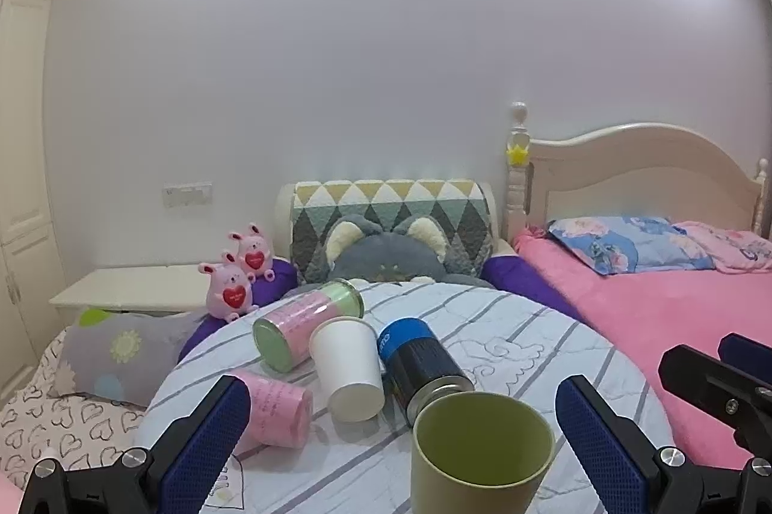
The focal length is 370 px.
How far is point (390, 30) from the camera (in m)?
1.110
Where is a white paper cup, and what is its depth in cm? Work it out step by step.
Position in the image: (343, 347)
Edge pixels: (317, 373), (379, 364)
Apparent size = √((379 − 317)² + (373 − 364)²) = 63 px
True size ≈ 5.7 cm
Depth = focal length × true size / apparent size = 370 × 5.7 / 63 = 33.5 cm
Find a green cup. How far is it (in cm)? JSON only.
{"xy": [484, 449], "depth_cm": 21.3}
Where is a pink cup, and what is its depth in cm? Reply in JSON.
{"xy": [280, 420], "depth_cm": 26.2}
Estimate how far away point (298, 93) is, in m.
1.183
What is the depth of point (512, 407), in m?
0.206
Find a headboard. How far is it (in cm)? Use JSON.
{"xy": [664, 170], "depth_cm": 130.4}
